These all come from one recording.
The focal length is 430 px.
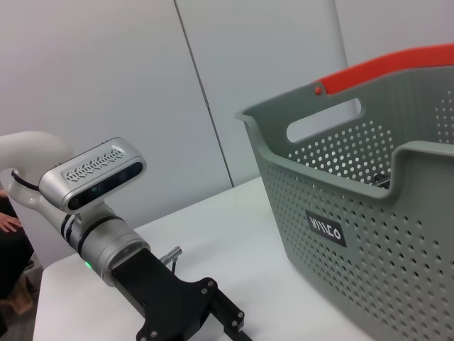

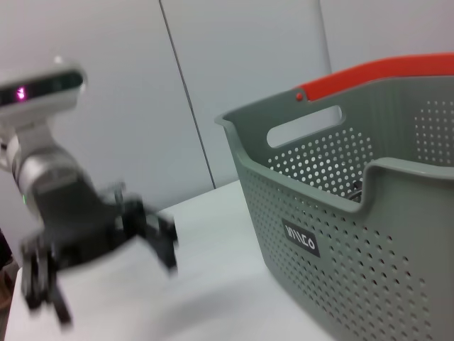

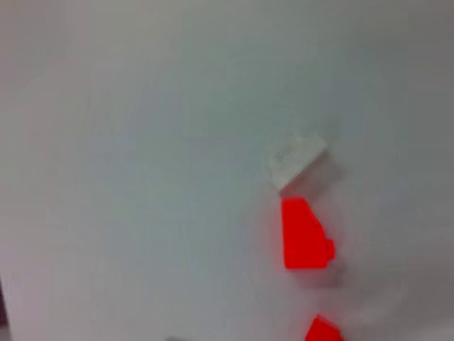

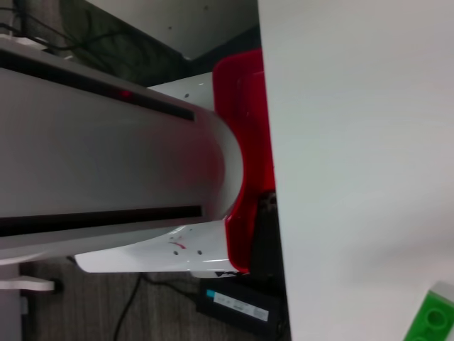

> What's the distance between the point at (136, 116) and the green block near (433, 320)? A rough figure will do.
about 43 cm
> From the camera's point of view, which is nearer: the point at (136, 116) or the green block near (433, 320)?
the green block near (433, 320)
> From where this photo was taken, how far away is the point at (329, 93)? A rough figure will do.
about 24 cm
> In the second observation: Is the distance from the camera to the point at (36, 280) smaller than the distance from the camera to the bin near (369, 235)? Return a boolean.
false
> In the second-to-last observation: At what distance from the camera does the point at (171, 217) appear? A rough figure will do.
about 22 cm
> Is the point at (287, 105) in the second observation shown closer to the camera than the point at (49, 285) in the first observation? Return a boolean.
true
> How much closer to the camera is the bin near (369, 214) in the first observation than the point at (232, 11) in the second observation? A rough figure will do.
51 cm
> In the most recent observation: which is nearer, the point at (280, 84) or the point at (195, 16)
the point at (280, 84)
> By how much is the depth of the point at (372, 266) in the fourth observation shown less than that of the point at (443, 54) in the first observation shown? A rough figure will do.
27 cm
